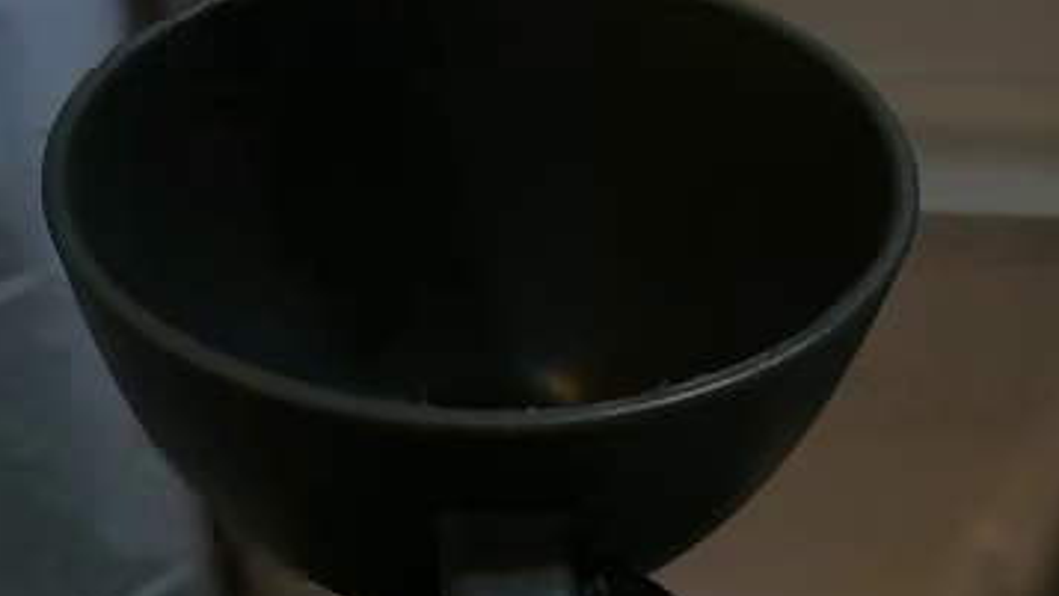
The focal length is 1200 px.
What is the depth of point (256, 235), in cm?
15.7
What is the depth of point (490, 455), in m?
0.098
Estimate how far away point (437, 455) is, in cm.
9.8
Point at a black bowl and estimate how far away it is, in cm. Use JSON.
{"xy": [434, 235], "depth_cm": 17.2}
